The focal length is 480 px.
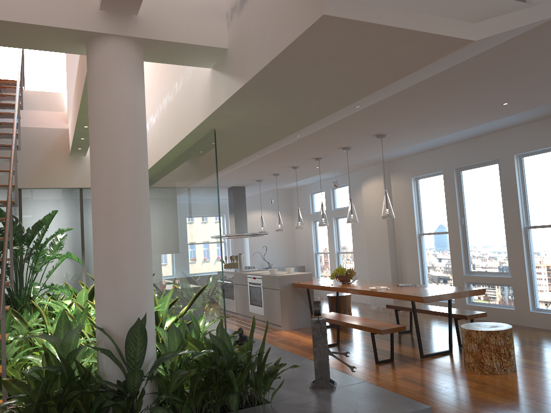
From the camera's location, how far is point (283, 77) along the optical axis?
8.87 feet

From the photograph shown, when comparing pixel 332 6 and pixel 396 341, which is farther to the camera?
pixel 396 341

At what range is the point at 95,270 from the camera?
2687 mm

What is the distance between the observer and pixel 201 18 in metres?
2.95

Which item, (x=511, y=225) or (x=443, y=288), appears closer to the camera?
(x=443, y=288)

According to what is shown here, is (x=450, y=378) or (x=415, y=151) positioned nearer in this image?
(x=450, y=378)

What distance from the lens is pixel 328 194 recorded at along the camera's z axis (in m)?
10.9

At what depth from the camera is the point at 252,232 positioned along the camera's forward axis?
11.9 metres

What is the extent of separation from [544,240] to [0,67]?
8405mm

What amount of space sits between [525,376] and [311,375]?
7.14 feet

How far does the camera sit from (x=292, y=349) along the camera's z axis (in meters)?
5.98

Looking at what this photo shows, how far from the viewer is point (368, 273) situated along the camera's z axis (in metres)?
9.39

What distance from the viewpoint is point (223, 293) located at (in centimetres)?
367

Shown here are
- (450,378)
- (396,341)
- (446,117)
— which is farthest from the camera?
(396,341)

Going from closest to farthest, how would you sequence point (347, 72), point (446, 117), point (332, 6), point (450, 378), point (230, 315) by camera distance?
1. point (332, 6)
2. point (347, 72)
3. point (450, 378)
4. point (446, 117)
5. point (230, 315)

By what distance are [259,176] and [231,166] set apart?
7.89 feet

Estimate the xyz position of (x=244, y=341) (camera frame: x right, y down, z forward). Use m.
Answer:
(-0.31, 1.32, 4.66)

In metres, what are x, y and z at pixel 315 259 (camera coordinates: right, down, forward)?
(0.96, 1.29, 11.57)

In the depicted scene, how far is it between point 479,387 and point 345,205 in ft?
21.5

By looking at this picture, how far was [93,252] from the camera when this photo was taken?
2711mm

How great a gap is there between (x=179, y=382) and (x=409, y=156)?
671 cm

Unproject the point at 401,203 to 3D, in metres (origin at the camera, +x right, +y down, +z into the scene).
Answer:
(2.28, -0.05, 8.67)

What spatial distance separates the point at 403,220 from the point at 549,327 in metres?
3.06
